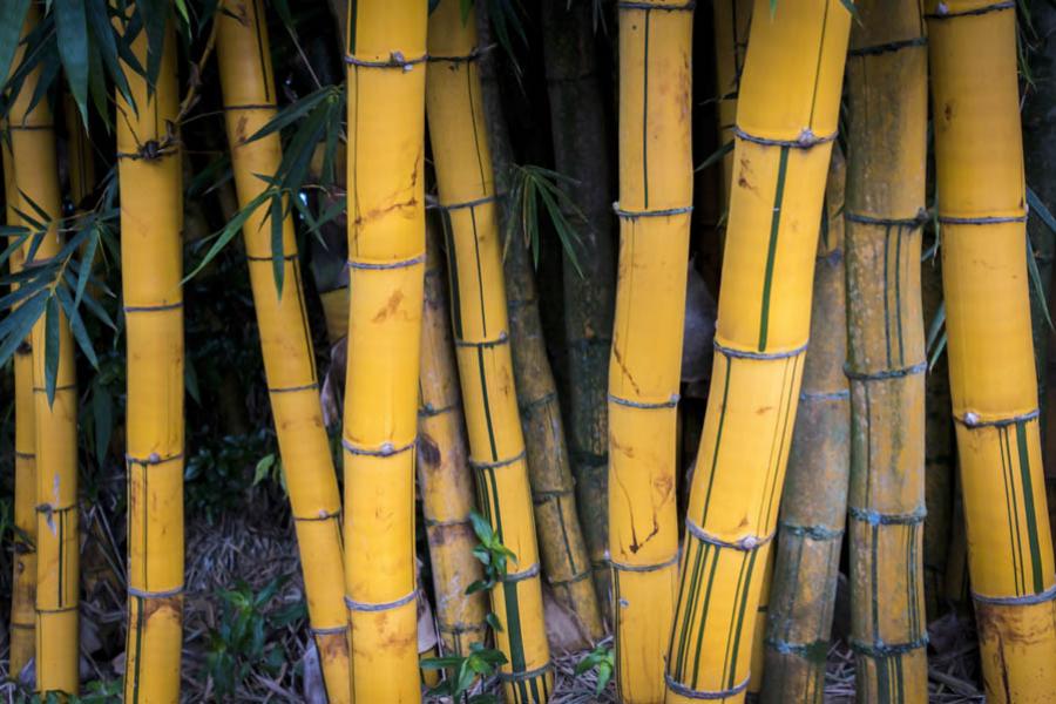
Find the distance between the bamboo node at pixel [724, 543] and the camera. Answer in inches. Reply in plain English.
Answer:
From the viewpoint of this photo, the bamboo node at pixel [724, 543] is 68.6 inches away.
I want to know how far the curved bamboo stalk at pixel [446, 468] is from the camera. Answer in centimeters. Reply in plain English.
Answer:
The range from the camera to the curved bamboo stalk at pixel [446, 468] is 213.5 centimeters.
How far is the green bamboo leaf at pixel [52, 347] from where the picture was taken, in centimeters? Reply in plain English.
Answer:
From the viewpoint of this photo, the green bamboo leaf at pixel [52, 347] is 204.0 centimeters away.
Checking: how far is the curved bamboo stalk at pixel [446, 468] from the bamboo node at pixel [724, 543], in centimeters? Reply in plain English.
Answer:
Between the curved bamboo stalk at pixel [446, 468] and the bamboo node at pixel [724, 543], the distance is 50.5 centimeters.
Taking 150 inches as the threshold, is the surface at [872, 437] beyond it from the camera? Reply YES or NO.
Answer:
NO
